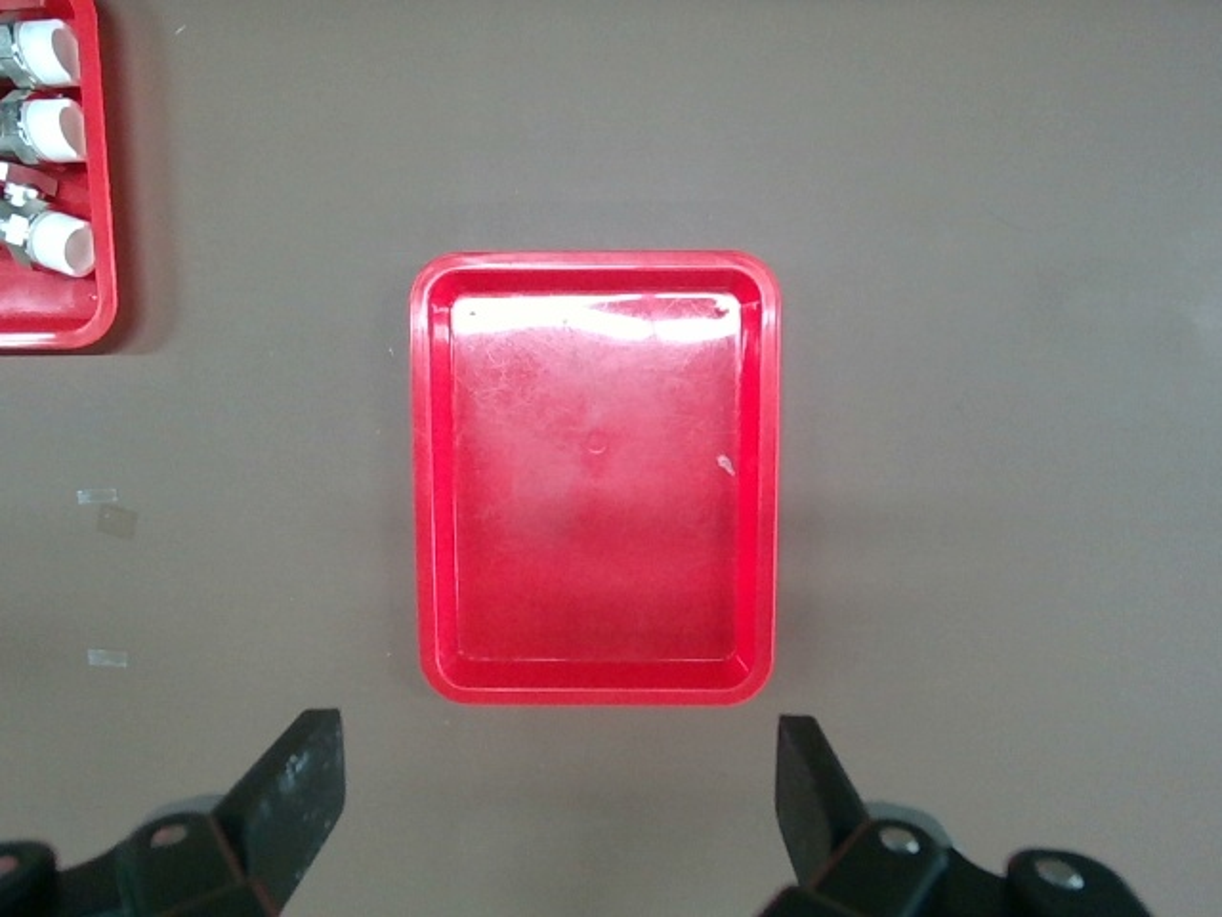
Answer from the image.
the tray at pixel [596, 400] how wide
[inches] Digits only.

10.4

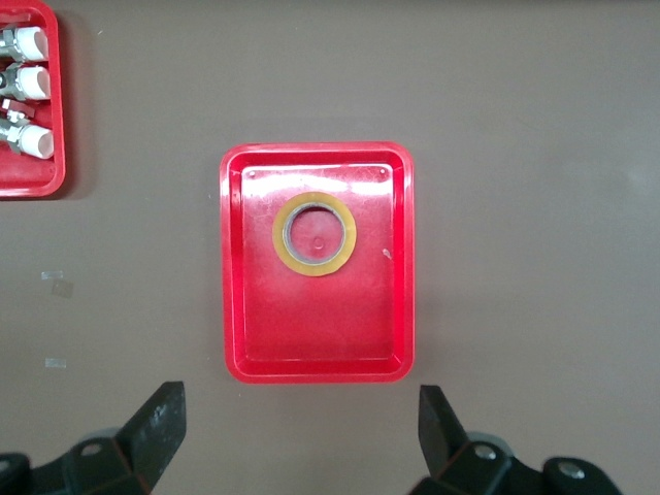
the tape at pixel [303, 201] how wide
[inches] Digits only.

4.6

